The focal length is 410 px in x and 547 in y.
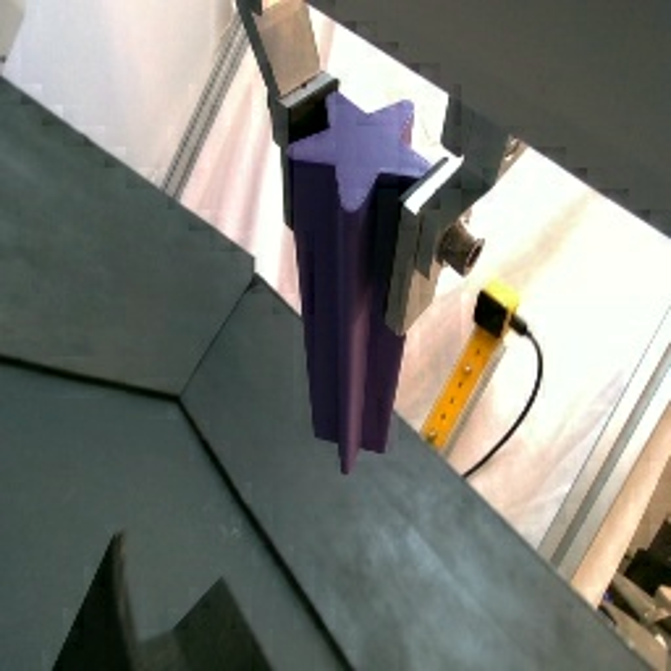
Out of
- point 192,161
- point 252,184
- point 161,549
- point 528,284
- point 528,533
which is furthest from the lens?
point 192,161

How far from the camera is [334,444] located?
1.614 feet

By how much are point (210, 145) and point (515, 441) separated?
83.9cm

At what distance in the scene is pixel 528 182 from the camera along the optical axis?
1.948ft

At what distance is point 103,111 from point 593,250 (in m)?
0.975

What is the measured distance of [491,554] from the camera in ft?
1.373

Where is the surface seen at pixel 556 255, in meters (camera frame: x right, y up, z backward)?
(0.314, 0.085, -0.558)

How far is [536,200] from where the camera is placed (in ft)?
1.913

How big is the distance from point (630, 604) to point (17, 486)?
126.9 centimetres

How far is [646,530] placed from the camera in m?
3.033

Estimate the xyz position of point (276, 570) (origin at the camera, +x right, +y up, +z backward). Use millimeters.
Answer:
(-51, -174, -410)

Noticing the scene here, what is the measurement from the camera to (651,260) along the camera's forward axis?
0.504 m

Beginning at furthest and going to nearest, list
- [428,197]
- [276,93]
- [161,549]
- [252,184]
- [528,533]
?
[252,184]
[528,533]
[161,549]
[276,93]
[428,197]

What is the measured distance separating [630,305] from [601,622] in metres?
0.287

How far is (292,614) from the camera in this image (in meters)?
0.376

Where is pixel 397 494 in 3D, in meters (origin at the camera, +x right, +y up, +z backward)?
(0.077, -0.130, -0.457)

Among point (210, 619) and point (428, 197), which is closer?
point (428, 197)

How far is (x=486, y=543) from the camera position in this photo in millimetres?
426

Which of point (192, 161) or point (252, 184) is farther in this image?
point (192, 161)

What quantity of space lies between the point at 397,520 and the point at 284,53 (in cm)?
38.9

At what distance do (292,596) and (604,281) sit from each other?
47.8 centimetres

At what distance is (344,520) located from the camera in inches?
17.20
